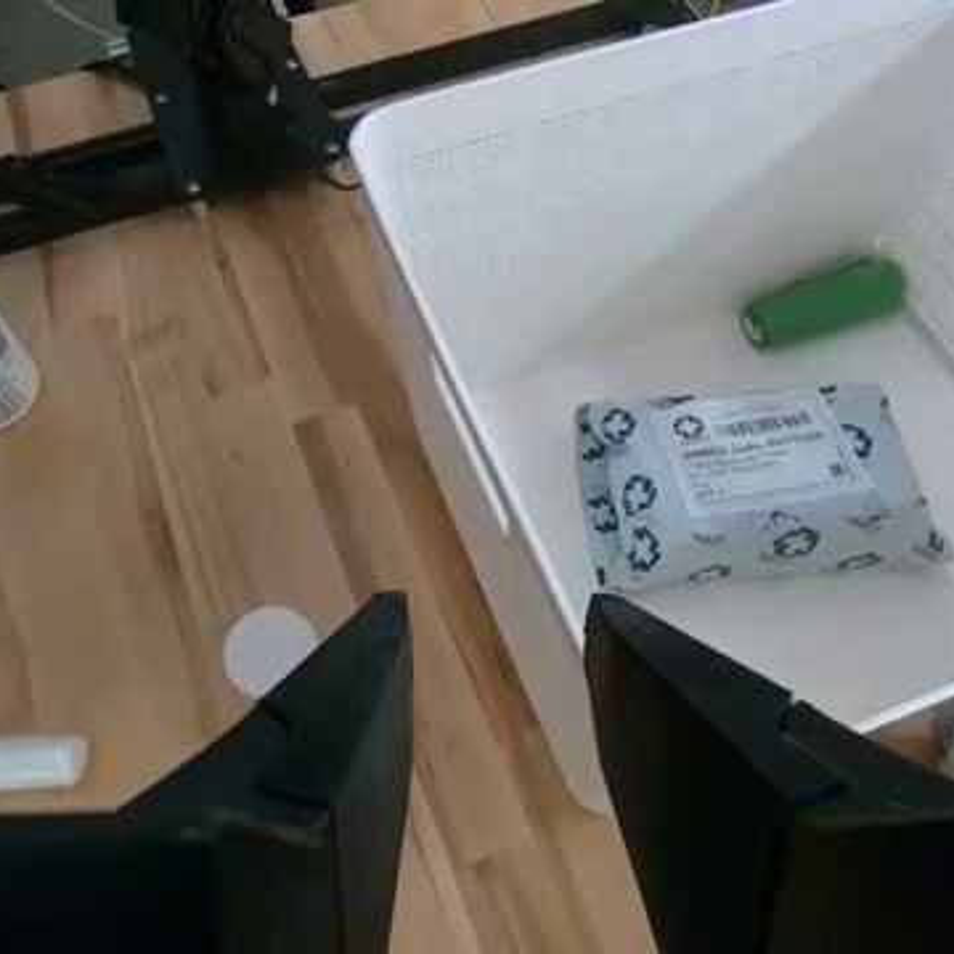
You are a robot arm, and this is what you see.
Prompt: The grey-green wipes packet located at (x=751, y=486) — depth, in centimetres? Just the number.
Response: 46.3

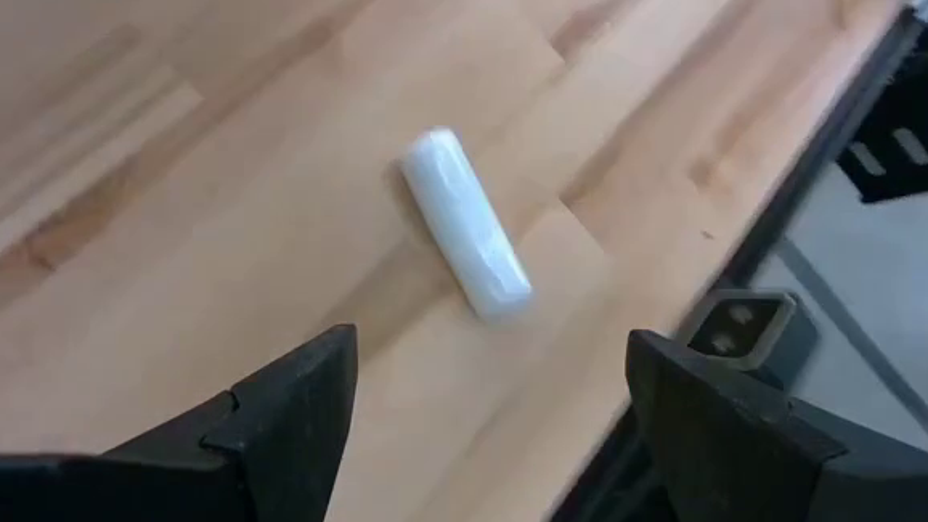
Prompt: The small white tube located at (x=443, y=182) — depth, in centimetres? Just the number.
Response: 21.3

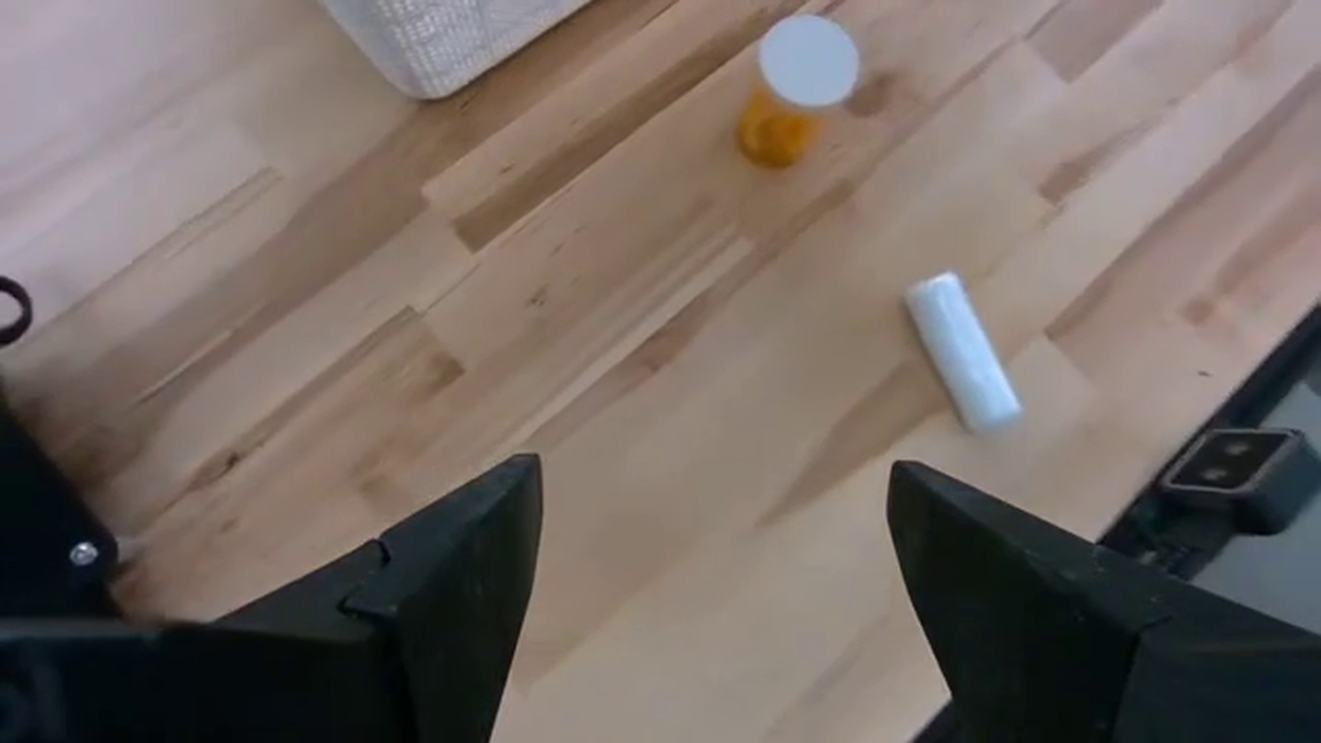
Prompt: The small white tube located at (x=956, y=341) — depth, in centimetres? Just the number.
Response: 32.9

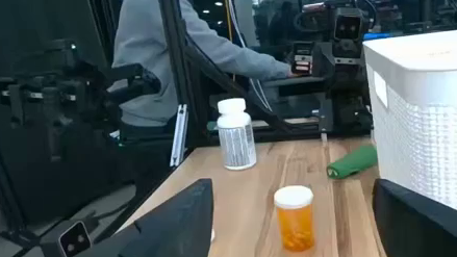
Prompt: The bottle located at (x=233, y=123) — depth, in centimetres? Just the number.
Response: 62.1

